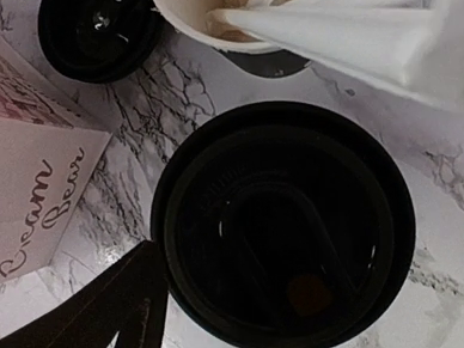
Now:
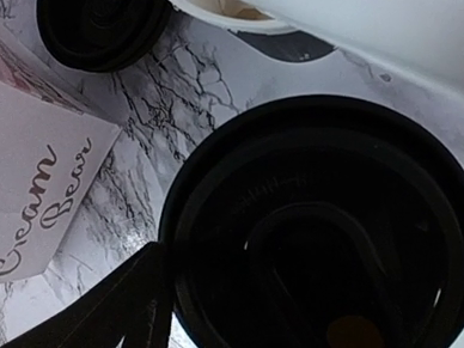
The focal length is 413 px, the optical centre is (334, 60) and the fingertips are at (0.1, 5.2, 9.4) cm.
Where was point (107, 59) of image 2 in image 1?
[102, 71]
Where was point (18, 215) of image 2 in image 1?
[22, 222]
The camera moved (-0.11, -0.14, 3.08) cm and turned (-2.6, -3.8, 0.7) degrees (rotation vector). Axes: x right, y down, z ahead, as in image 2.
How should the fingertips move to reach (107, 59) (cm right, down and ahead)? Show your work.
Same point in image 1: (102, 71)
Lens distortion: too large to triangulate
Estimated depth: about 19.1 cm
Right of the camera: about -11.7 cm
Down from the camera: about -0.1 cm
Offset = (right, down, depth) - fingertips = (-11.7, -0.1, 19.1) - (0.1, 5.2, 9.4) = (-11.8, -5.3, 9.7) cm
Would the fingertips close on that exact spot? no
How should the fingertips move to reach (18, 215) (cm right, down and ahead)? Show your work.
Same point in image 1: (22, 222)
Lens distortion: noticeable, but triangulation still works here
Without the rotation = (22, 222) rotated by (2.6, 3.8, -0.7) degrees = (69, 197)
Disparity in x = 69 - 18 = 51 px
Pixels from centre = 69 - 334 = -265 px
Depth = (focal length * move right - pixels from centre * move ahead) / disparity = (413 * (-0.11) - (-265) * 3.08) / 51 = (-45.43 - (-816.2)) / 51 = 770.77 / 51 = 15.1 cm
Right of the camera: about -15.5 cm
Down from the camera: about 7.6 cm
Offset = (right, down, depth) - fingertips = (-15.5, 7.6, 15.1) - (0.1, 5.2, 9.4) = (-15.6, 2.4, 5.7) cm
Would the fingertips close on that exact spot? no
